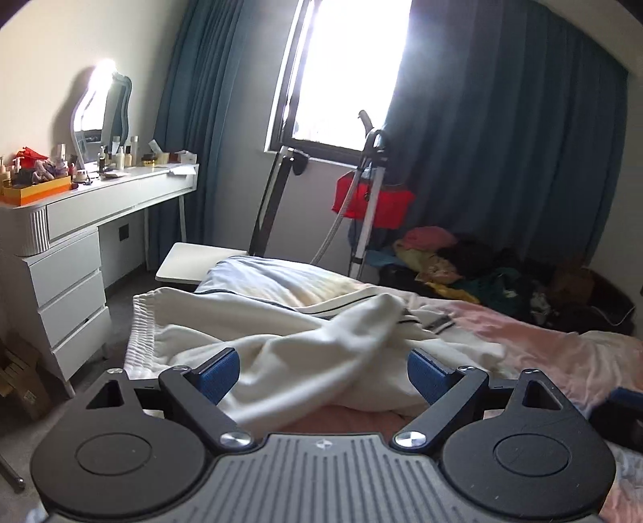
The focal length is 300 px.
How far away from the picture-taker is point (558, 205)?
1494mm

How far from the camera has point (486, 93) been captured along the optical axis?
131.4 cm

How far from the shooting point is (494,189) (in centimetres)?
153.2

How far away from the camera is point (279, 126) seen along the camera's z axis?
176.3cm

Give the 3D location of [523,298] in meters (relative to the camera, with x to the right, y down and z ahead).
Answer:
(0.972, 0.104, 1.236)

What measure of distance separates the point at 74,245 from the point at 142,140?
1.151 m

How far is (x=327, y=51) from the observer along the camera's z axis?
4.992 feet

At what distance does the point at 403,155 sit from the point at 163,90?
169.4cm

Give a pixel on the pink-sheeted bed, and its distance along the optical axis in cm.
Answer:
[563, 350], 62.9 cm

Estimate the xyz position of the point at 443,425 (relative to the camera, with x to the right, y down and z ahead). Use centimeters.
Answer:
(2.9, 3.7, 6.4)

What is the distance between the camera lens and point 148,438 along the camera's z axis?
5.2 cm

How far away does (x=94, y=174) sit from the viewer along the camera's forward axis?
3.135ft

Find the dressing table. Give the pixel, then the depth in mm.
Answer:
[120,193], 981 mm

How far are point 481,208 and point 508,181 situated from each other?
259 millimetres

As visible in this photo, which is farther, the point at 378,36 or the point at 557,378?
the point at 378,36

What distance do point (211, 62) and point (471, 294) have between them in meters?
2.050

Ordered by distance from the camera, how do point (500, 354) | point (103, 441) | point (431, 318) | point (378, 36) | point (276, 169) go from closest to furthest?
1. point (103, 441)
2. point (500, 354)
3. point (431, 318)
4. point (276, 169)
5. point (378, 36)

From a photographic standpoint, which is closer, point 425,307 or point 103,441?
point 103,441

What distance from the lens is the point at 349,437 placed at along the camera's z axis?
60mm
